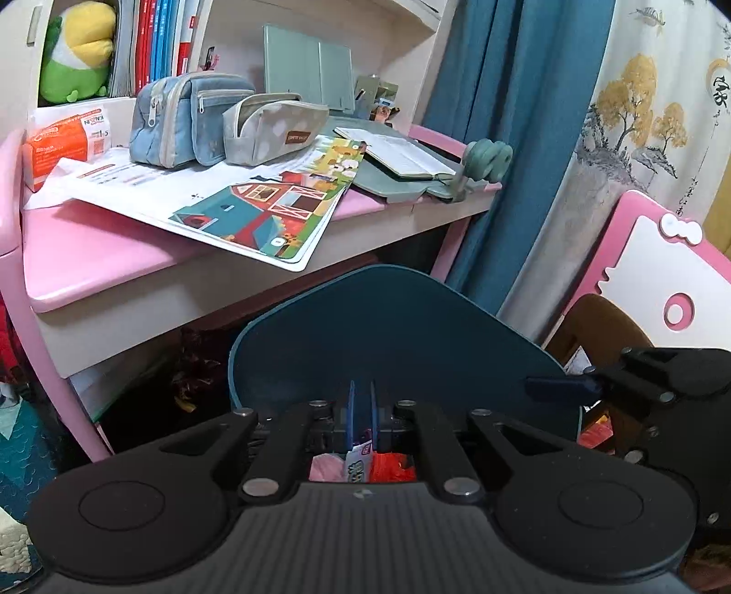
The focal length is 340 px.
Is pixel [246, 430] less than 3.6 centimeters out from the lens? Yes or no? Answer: no
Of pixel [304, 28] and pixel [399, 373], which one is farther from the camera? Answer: pixel [304, 28]
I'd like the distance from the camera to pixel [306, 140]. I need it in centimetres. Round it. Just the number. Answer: 45
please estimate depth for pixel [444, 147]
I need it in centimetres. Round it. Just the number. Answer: 104
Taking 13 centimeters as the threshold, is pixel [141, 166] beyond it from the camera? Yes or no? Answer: yes
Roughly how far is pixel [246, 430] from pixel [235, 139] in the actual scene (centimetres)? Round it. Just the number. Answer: 35
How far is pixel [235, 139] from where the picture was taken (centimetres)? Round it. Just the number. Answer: 33
